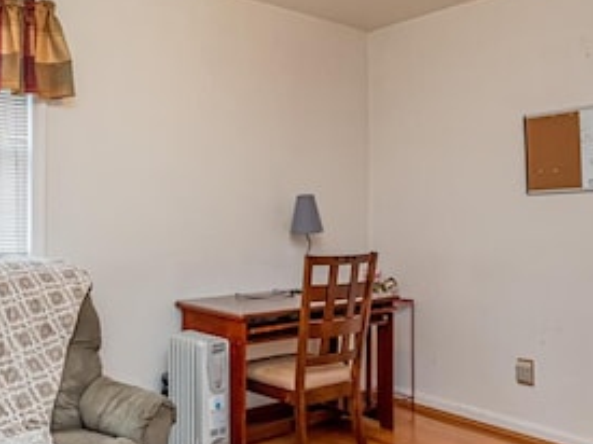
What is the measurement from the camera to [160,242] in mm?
3604

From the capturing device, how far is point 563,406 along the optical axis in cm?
379

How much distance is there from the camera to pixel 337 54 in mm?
4520

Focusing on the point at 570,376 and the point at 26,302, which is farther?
the point at 570,376

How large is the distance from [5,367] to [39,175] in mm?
936

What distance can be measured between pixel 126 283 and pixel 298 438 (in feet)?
3.69

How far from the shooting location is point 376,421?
4183mm

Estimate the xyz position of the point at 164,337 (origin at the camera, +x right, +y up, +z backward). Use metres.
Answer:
(-0.70, -0.60, -3.60)

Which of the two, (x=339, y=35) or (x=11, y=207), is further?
(x=339, y=35)

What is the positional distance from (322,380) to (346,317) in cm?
32

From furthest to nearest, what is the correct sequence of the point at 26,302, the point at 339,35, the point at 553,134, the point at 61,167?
the point at 339,35, the point at 553,134, the point at 61,167, the point at 26,302

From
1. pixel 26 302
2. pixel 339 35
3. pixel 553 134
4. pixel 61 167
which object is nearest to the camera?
pixel 26 302

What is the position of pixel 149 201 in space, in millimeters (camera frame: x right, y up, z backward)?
(-772, 109, -3556)

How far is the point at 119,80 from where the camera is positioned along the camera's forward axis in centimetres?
342

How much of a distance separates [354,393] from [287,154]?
1.51m

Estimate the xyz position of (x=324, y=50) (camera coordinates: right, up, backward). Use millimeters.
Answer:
(169, 1107, -4437)

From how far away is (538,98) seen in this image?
3861mm

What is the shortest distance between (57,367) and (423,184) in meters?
2.57

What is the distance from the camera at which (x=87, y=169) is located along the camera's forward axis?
330cm

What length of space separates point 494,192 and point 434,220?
0.44m

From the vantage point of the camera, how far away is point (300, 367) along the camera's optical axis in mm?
3204

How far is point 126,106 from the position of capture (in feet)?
11.3

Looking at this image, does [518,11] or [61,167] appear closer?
[61,167]
